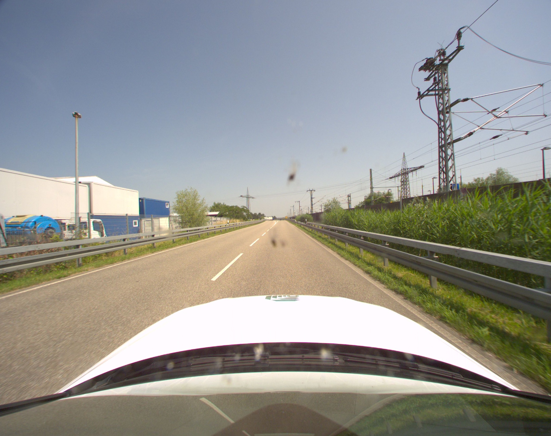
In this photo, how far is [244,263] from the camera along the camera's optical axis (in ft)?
22.7

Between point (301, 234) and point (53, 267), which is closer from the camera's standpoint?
point (53, 267)

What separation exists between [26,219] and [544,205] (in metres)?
19.3

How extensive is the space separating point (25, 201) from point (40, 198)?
2.86 ft

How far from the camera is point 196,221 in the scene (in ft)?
66.1

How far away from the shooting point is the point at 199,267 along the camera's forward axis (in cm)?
646

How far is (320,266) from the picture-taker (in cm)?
642

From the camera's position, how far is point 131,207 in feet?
73.2

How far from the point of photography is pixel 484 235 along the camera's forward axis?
188 inches

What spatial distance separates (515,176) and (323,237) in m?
89.8

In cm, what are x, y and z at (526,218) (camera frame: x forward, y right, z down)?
(380, 456, 4)

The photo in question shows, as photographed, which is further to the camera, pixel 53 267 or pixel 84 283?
pixel 53 267

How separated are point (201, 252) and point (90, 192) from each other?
49.7 ft

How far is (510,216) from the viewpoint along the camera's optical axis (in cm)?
459

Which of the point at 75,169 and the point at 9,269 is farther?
the point at 75,169

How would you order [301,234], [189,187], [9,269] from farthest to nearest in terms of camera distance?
[189,187] → [301,234] → [9,269]

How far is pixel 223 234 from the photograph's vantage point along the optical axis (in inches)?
783

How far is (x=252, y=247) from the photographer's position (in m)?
10.8

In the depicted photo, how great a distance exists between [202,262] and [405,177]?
85.7m

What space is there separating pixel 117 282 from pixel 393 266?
768 centimetres

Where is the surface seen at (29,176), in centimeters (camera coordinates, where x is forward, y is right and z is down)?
(1292, -1564, -247)

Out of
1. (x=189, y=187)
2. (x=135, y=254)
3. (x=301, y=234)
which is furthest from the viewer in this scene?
(x=189, y=187)

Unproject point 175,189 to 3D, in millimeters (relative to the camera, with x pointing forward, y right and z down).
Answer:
(18550, -9309, -2431)
